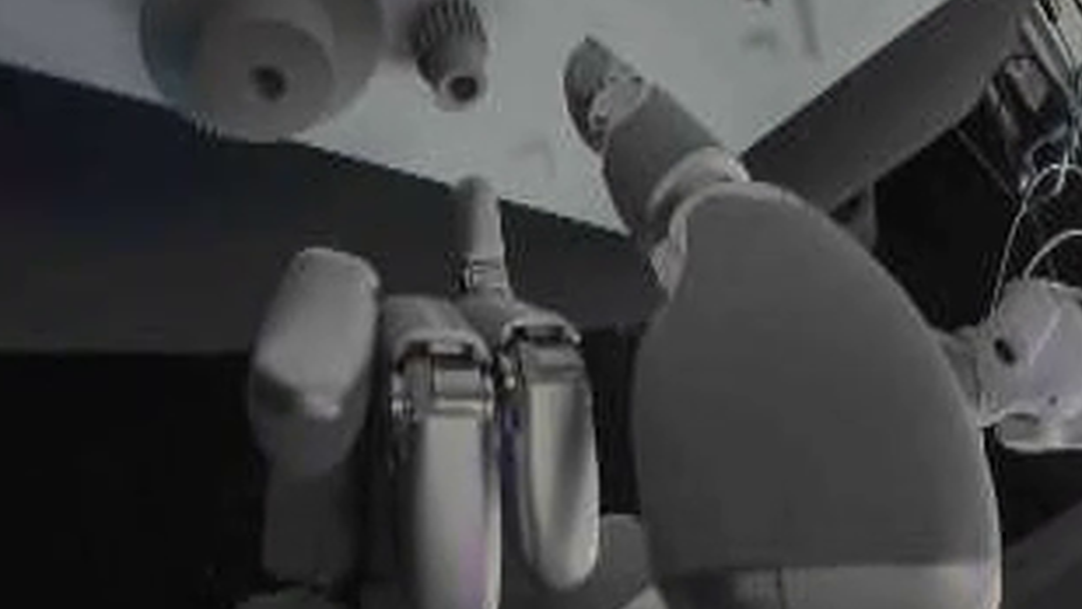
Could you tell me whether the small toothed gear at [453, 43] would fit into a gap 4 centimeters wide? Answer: yes
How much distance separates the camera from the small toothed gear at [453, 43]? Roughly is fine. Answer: 12 centimeters
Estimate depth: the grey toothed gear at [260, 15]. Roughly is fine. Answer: 8 centimeters
